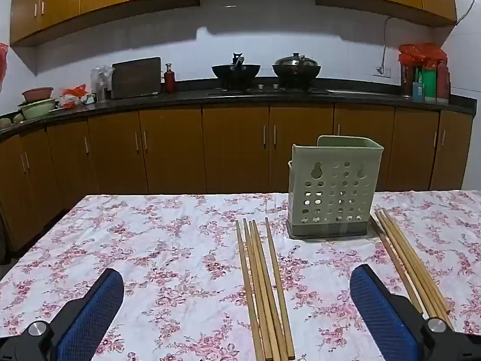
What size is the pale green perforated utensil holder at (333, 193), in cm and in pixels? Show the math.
Real span ≈ 15.7 cm
Edges: (332, 237), (337, 135)
Span in the image = sqrt((337 - 332)^2 + (237 - 135)^2) = 102 px
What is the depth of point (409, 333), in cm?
6.4
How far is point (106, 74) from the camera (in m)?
1.843
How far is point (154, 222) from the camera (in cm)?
45.6
